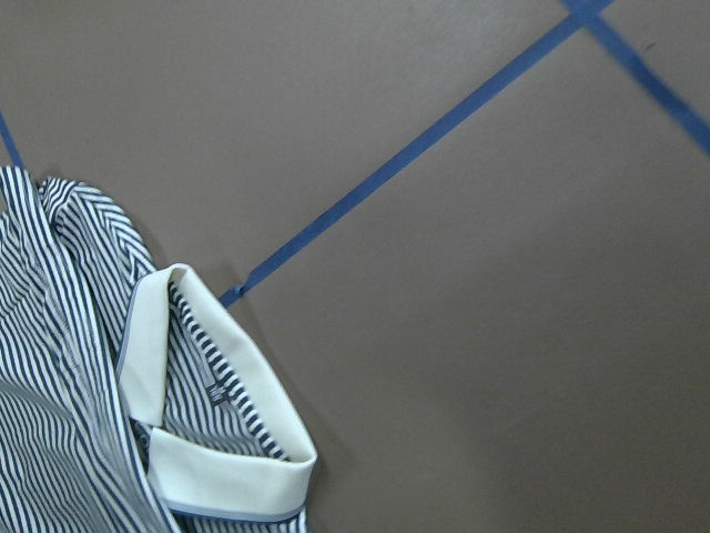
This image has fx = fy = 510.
1. From this vantage point, how far off is the spot at pixel (x=548, y=171)? Answer in mm.
The photo places the spot at pixel (x=548, y=171) at a depth of 281 mm.
2. quick check: the spot at pixel (x=295, y=280) or the spot at pixel (x=41, y=509) closer to cam?
Comparing the spot at pixel (x=295, y=280) and the spot at pixel (x=41, y=509), the smaller distance from the camera belongs to the spot at pixel (x=295, y=280).
3. Estimate the distance from the camera to the spot at pixel (x=693, y=222). Answer in mm.
The depth of the spot at pixel (x=693, y=222) is 253 mm.
4. How much farther than the spot at pixel (x=246, y=358) is the spot at pixel (x=158, y=117) from the camera? Answer in mm.
From the viewpoint, the spot at pixel (x=158, y=117) is farther than the spot at pixel (x=246, y=358) by approximately 57 mm.
5. Please report the distance between the lens and the spot at pixel (x=267, y=238). Answer in mm.
The distance from the camera to the spot at pixel (x=267, y=238) comes out to 344 mm.
6. Report the point-to-point distance between the spot at pixel (x=693, y=222) and the spot at pixel (x=267, y=238). Answer in mm.
The estimated distance from the spot at pixel (x=267, y=238) to the spot at pixel (x=693, y=222) is 244 mm.
